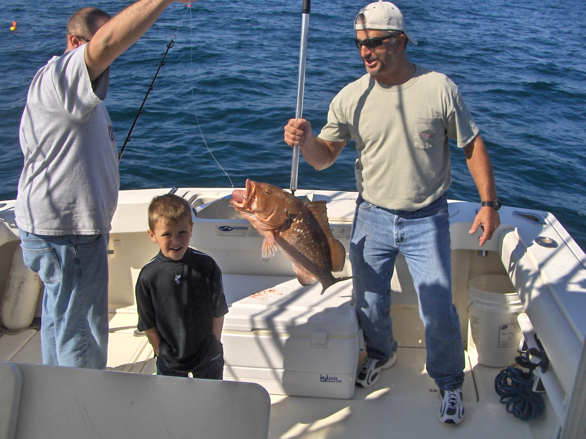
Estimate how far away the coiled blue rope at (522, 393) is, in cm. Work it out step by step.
Edge pixels: (508, 366), (529, 420)
Actual size ≈ 31.2 cm
Size in pixels = √((529 − 508)² + (420 − 366)²) = 58 px
Focal length ≈ 480 px
Distance = focal length × actual size ÷ size in pixels = 480 × 31.2 ÷ 58 = 258.2 cm
